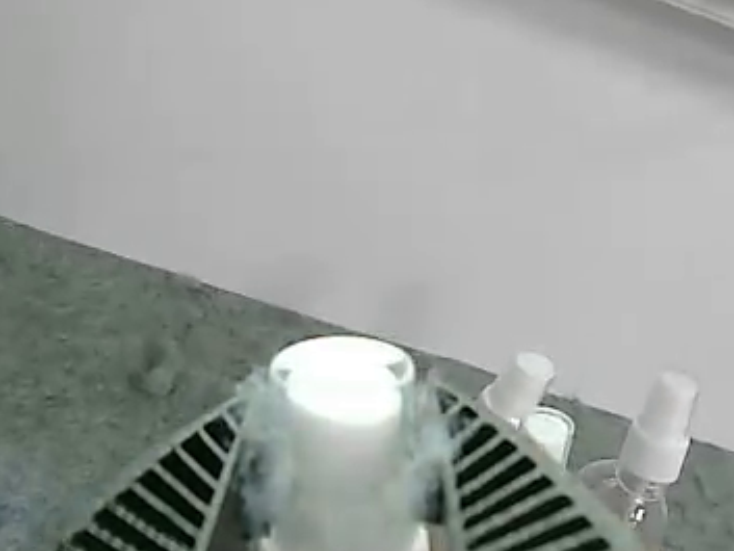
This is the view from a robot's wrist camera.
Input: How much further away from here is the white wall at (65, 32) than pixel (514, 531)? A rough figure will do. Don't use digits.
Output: Fourteen inches
